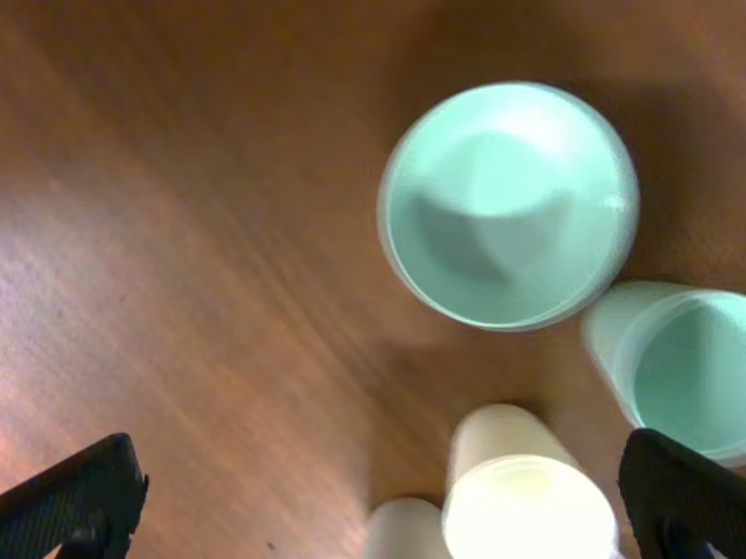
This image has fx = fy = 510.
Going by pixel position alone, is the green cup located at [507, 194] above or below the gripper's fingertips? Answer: above
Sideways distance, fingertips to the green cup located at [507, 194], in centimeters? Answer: right by 7 centimeters
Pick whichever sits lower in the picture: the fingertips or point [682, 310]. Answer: the fingertips
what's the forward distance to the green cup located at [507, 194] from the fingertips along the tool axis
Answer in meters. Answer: 0.21 meters
